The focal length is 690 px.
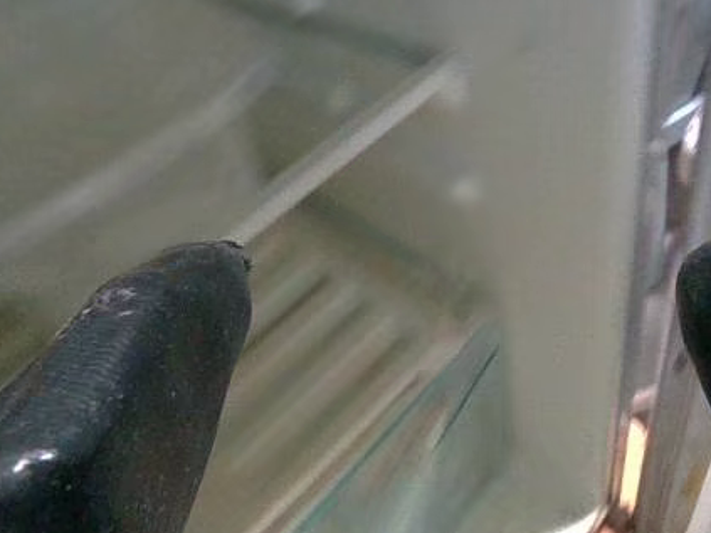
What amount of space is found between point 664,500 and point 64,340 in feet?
1.670

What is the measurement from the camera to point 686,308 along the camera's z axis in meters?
0.095

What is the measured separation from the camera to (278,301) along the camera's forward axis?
1.486ft

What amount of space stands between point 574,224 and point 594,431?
0.213 m

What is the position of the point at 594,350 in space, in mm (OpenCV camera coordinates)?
(145, 51, 402)

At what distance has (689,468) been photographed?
16.97 inches

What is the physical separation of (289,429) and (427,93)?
0.666ft

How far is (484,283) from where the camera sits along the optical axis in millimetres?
430

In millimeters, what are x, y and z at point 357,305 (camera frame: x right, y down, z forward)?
(2, 25, 441)

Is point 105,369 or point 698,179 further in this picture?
point 698,179

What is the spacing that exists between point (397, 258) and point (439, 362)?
0.081 metres

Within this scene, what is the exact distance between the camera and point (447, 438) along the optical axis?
19.56 inches

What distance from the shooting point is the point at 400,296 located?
1.451 feet

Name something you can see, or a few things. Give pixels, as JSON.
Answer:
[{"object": "wire racks", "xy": [352, 335]}]

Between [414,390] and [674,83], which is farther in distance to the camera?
[414,390]

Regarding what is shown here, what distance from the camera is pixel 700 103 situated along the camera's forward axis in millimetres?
242

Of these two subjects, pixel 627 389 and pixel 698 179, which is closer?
pixel 698 179

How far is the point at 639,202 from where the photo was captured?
0.978ft
